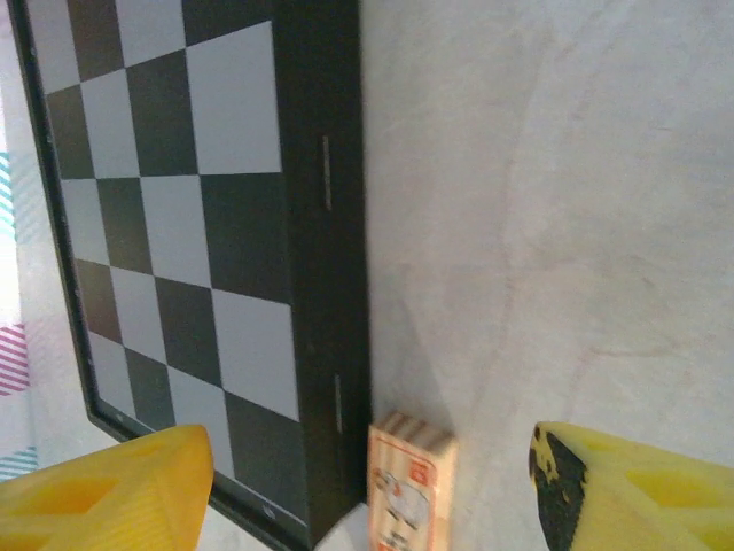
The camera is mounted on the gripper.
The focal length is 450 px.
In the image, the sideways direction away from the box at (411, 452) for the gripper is left.
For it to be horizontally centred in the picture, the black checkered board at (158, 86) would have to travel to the right.
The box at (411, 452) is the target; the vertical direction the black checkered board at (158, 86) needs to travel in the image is down.
